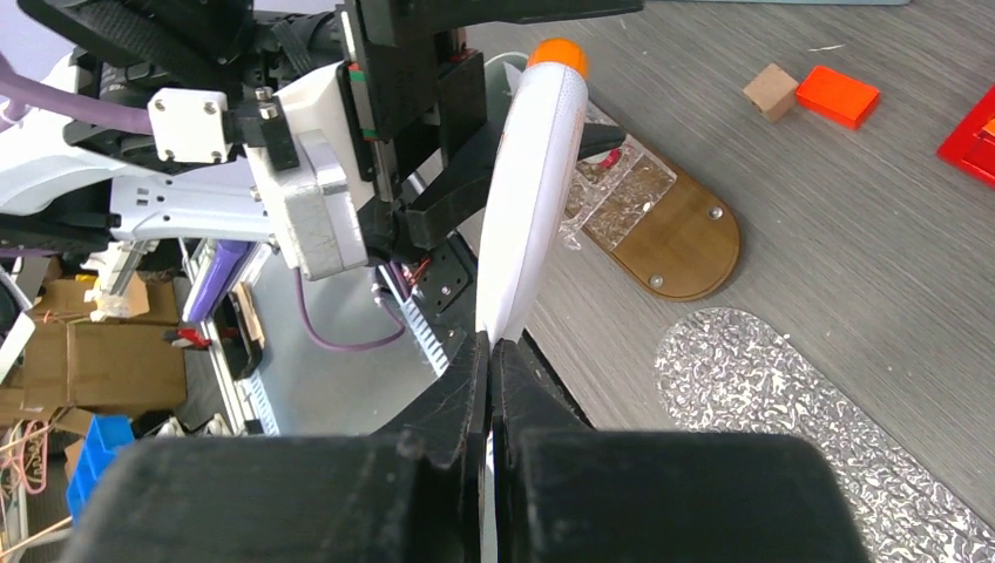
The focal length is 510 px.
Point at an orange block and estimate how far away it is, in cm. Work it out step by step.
Pixel: (834, 94)
Opposite edges: (803, 80), (870, 112)
Apparent size = √((870 − 803)² + (112 − 80)²) = 74 px
Physical size ≈ 5.4 cm
Distance from the camera = focal length × physical size ÷ apparent size = 510 × 5.4 ÷ 74 = 37.2 cm
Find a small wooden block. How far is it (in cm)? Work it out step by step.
Pixel: (772, 88)
Opposite edges: (758, 76), (790, 108)
Apparent size = √((790 − 758)² + (108 − 76)²) = 45 px
Physical size ≈ 3.8 cm
Distance from the camera = focal length × physical size ÷ apparent size = 510 × 3.8 ÷ 45 = 43.1 cm
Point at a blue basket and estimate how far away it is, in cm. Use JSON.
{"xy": [108, 431], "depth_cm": 208.7}
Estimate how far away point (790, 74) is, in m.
0.43
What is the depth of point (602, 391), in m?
0.50
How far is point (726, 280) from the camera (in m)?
0.44
